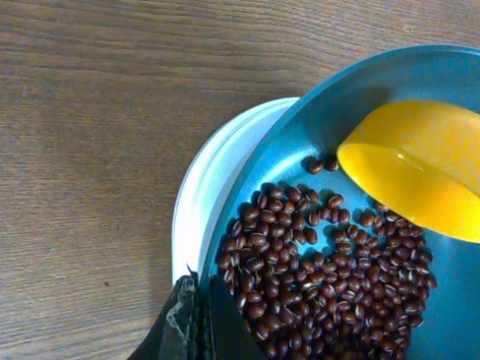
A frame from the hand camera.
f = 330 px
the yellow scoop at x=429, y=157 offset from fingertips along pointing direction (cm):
2.9
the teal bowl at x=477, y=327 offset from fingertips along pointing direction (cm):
4.1
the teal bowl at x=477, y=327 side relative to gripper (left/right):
right
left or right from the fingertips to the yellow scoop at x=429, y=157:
right
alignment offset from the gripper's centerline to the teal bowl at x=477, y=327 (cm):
right by 13.2 and down by 6.4
